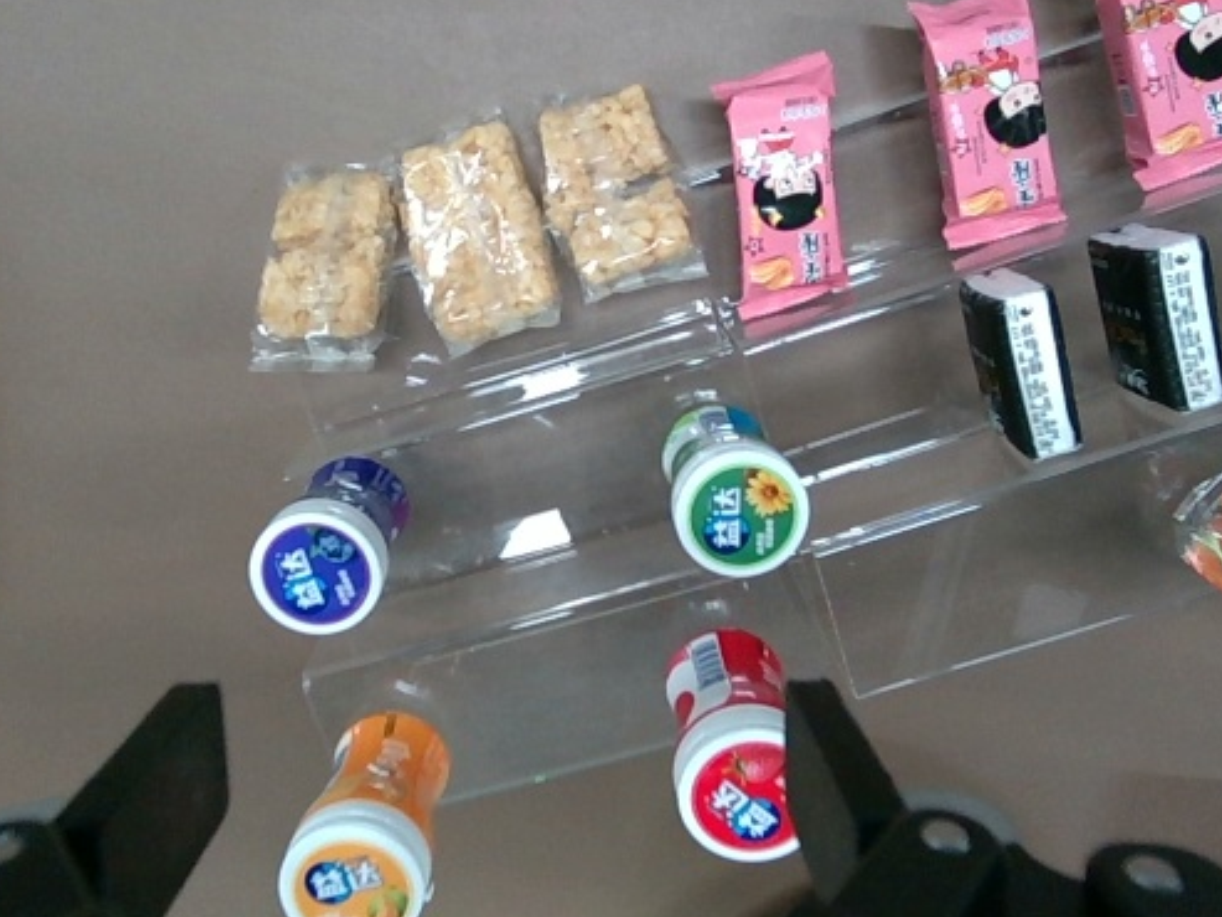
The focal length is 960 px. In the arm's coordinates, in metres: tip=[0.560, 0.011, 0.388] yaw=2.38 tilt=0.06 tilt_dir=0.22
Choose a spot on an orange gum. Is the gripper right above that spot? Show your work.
Orange gum: pixel (360, 853)
Spot straight below the gripper: (583, 333)
Error right in the picture ≈ -0.077 m
Error up in the picture ≈ -0.157 m
Picture right, in the arm's axes = (cos(yaw), sin(yaw)) = (cos(2.38), sin(2.38)) = (-0.724, 0.690)
Picture up, in the arm's axes = (-sin(yaw), cos(yaw)) = (-0.690, -0.724)
Move = error right × picture right + error up × picture up = -0.077 × (-0.724, 0.690) + (-0.157) × (-0.690, -0.724) = (0.164, 0.061) m
Goal = tip + move = (0.560, 0.011) + (0.164, 0.061) = (0.724, 0.072) m
Distance to move = √(0.164² + 0.061²) = 0.175 m
Lined up (within 0.02 m)? 0.175 ≥ 0.02, so no
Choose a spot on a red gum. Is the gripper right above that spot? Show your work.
Red gum: pixel (737, 772)
Spot straight below the gripper: (583, 333)
Error right in the picture ≈ 0.060 m
Error up in the picture ≈ -0.127 m
Picture right, in the arm's axes = (cos(yaw), sin(yaw)) = (cos(2.38), sin(2.38)) = (-0.724, 0.690)
Picture up, in the arm's axes = (-sin(yaw), cos(yaw)) = (-0.690, -0.724)
Move = error right × picture right + error up × picture up = 0.060 × (-0.724, 0.690) + (-0.127) × (-0.690, -0.724) = (0.044, 0.133) m
Goal = tip + move = (0.560, 0.011) + (0.044, 0.133) = (0.604, 0.144) m
Distance to move = √(0.044² + 0.133²) = 0.140 m
Lined up (within 0.02 m)? 0.140 ≥ 0.02, so no
